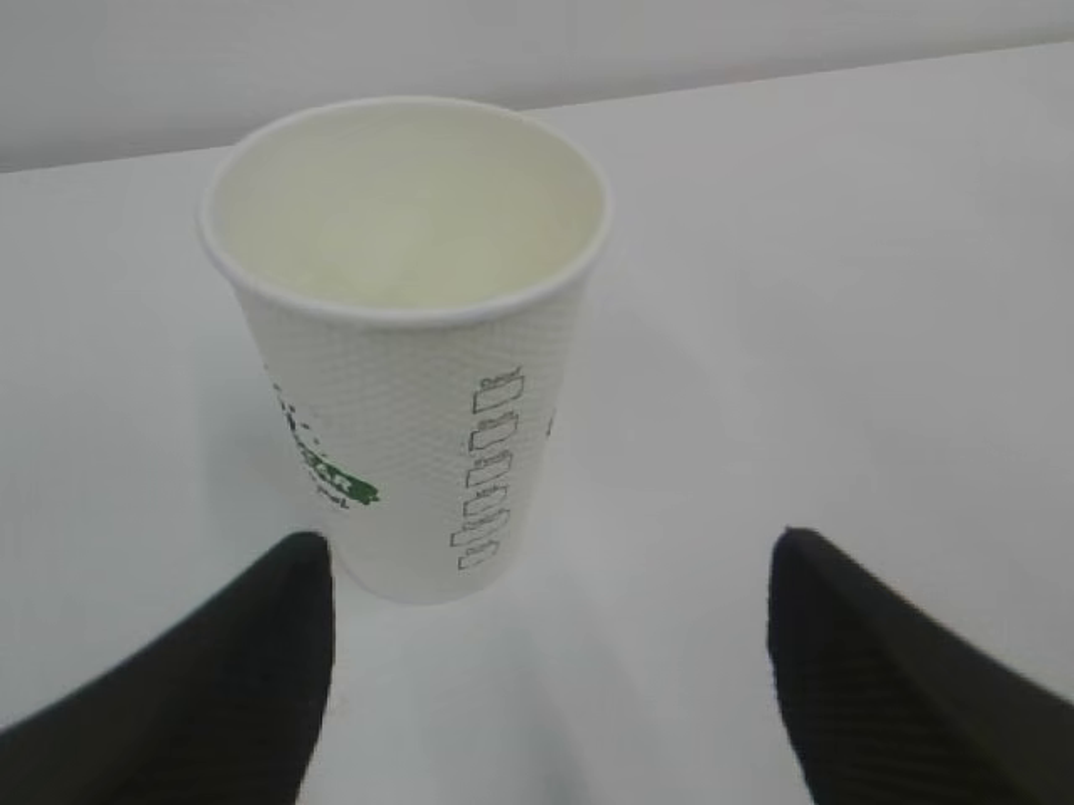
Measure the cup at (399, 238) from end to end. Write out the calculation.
Physical size ≈ 10.1 cm
Opposite edges: (325, 497), (440, 99)
Size in the image = √((440 − 325)² + (497 − 99)²) = 414 px
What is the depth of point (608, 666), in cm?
22.5
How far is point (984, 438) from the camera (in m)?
0.298
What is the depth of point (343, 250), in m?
0.216
